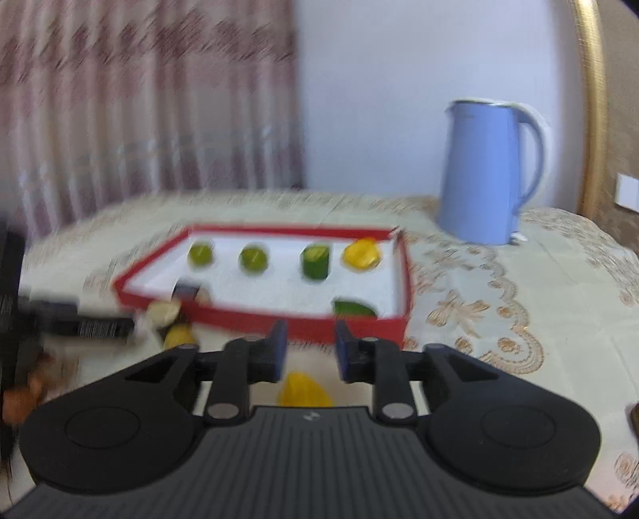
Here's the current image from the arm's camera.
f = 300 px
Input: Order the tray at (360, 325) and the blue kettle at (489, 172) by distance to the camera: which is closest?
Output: tray
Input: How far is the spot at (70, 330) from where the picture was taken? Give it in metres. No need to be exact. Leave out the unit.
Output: 0.16
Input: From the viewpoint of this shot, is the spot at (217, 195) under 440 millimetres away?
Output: no
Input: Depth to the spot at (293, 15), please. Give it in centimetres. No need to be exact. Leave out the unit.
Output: 112
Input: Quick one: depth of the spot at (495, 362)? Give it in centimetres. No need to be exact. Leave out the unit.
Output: 20
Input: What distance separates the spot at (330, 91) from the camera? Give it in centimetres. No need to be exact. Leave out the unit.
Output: 123
